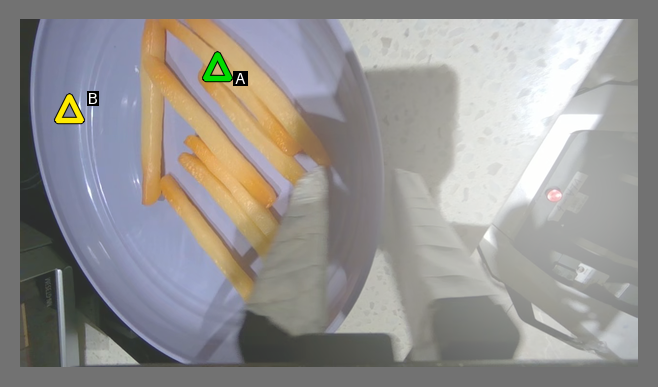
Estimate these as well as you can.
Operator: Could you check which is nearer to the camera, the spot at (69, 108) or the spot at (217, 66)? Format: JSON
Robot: {"value": "spot at (217, 66)"}
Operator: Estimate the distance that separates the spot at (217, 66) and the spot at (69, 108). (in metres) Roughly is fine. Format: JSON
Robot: {"value_m": 0.10}
